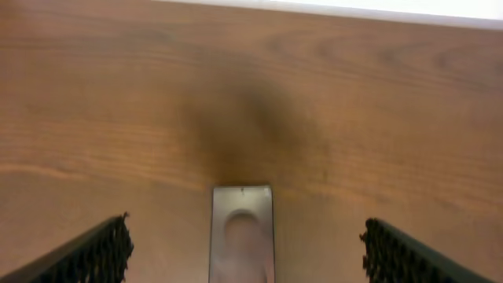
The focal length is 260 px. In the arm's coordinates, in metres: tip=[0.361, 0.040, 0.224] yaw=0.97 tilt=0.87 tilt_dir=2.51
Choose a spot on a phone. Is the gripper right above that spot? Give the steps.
Phone: at (241, 235)
Where the gripper would land: (243, 246)
Offset right in the picture ≈ -0.003 m
Offset up in the picture ≈ 0.013 m
Picture right, in the arm's axes = (cos(yaw), sin(yaw)) = (cos(0.97), sin(0.97)) = (0.565, 0.825)
Picture up, in the arm's axes = (-sin(yaw), cos(yaw)) = (-0.825, 0.565)
Move = offset right × picture right + offset up × picture up = -0.003 × (0.565, 0.825) + 0.013 × (-0.825, 0.565) = (-0.012, 0.005) m
Goal = tip + move = (0.361, 0.040) + (-0.012, 0.005) = (0.349, 0.045) m
Length of the move = √((-0.012)² + 0.005²) = 0.013 m
Lined up (within 0.02 m)? 0.013 < 0.02, so yes
